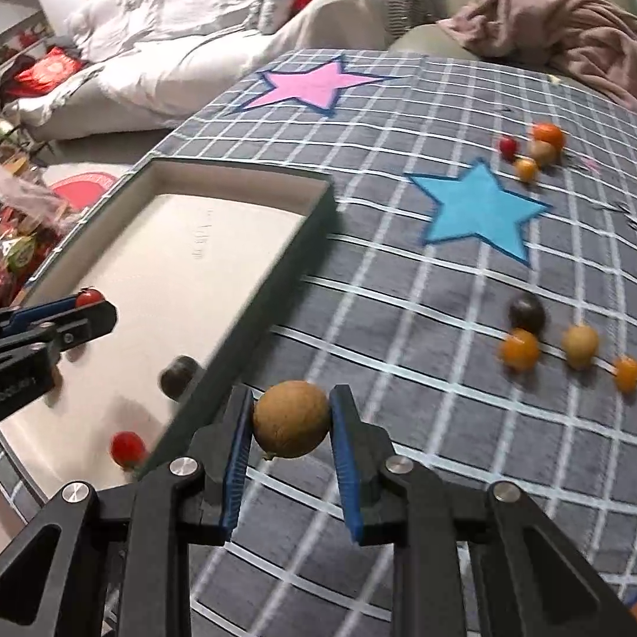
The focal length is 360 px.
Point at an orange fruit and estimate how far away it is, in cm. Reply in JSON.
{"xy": [544, 132], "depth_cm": 26.0}
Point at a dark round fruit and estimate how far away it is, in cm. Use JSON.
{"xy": [527, 315], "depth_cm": 17.8}
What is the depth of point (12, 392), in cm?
9.9
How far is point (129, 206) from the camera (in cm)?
33.3
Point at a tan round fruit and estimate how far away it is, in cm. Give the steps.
Pixel: (292, 413)
Endpoints: (288, 381), (294, 457)
Apparent size = √((294 - 288)² + (457 - 381)²) = 76 px
True size ≈ 2.4 cm
Distance from the camera = focal length × true size / apparent size = 360 × 2.4 / 76 = 11.4 cm
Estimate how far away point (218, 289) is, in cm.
25.7
